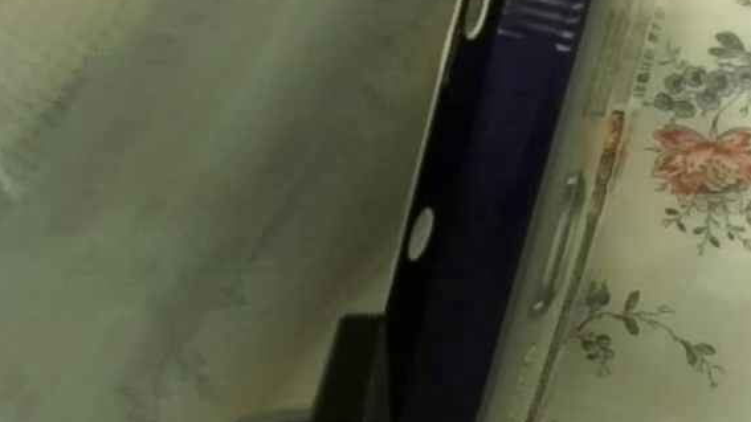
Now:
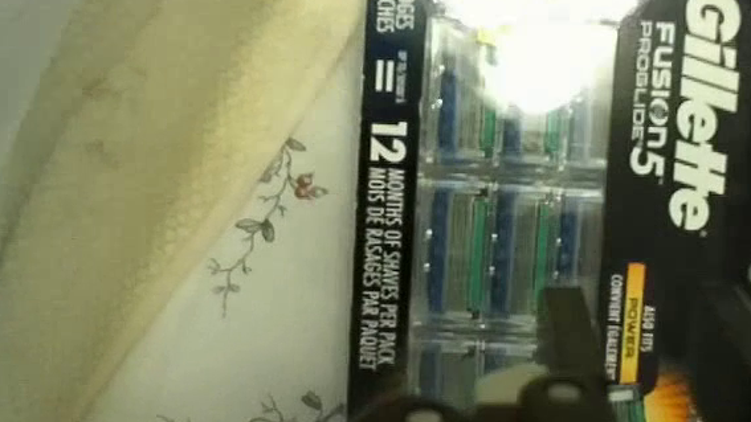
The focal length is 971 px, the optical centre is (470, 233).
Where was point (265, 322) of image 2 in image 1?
hidden
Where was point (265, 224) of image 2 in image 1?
hidden
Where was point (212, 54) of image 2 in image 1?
hidden
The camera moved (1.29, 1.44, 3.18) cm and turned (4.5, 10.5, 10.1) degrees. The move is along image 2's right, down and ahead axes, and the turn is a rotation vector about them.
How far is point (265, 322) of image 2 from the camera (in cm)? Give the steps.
Match in image 1: hidden, so can't triangulate
Depth ≈ 29.9 cm
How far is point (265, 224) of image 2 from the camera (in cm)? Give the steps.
Match in image 1: hidden, so can't triangulate
Depth ≈ 29.6 cm
